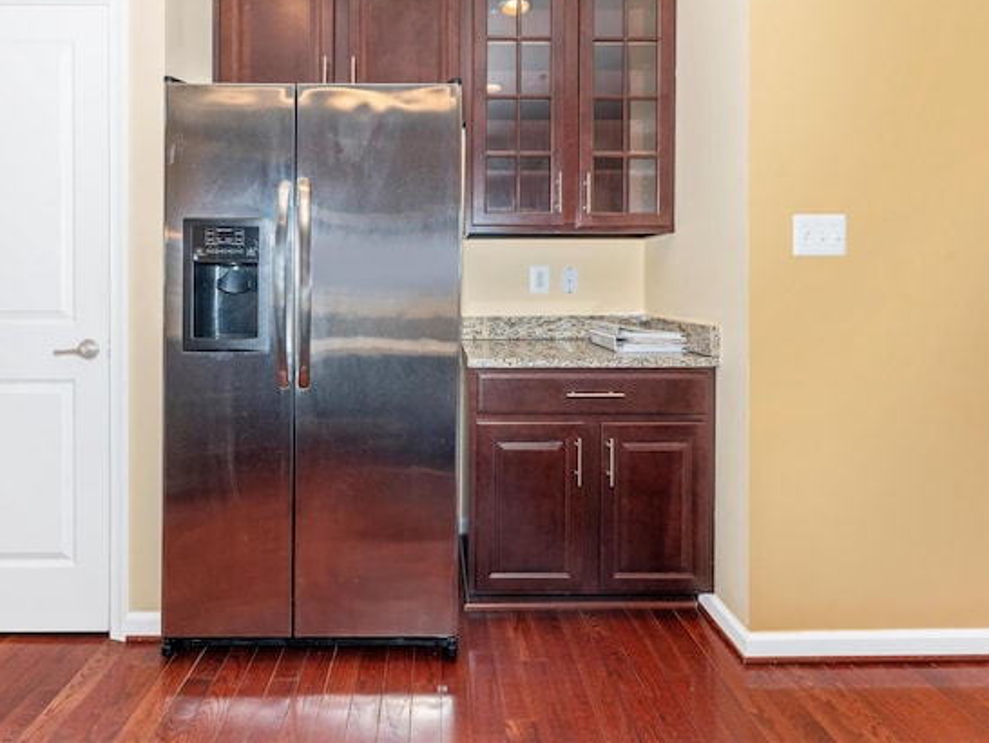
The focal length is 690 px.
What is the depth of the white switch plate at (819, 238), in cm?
210.2
